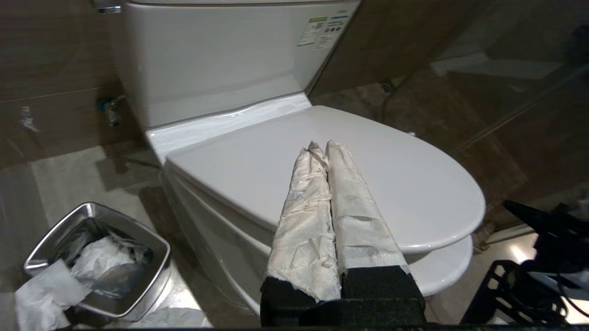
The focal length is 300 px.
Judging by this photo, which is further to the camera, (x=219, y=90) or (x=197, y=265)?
(x=197, y=265)

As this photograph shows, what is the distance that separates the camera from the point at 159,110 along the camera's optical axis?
563 mm

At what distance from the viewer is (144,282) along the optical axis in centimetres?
59.4

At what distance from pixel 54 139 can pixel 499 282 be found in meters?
1.242

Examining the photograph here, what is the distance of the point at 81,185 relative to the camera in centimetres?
92.9

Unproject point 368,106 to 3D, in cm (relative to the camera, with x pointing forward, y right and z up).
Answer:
(145.9, 36.3, 32.1)

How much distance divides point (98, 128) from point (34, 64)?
11.51 inches

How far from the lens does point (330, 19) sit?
565 mm

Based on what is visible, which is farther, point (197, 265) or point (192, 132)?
point (197, 265)

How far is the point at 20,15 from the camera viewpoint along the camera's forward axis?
0.554 metres

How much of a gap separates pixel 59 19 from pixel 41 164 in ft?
1.726

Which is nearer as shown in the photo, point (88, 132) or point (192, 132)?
point (192, 132)

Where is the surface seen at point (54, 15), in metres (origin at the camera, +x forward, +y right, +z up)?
(0.582, -0.468, 0.307)

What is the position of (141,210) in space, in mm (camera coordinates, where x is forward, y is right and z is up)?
(965, -494, -124)

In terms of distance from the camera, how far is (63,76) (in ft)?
2.317

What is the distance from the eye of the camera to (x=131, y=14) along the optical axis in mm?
371

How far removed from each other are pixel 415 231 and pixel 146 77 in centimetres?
45.0

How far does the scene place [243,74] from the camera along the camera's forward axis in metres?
0.588

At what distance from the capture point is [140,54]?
1.408 ft

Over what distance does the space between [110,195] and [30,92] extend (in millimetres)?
364

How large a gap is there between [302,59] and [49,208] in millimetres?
843
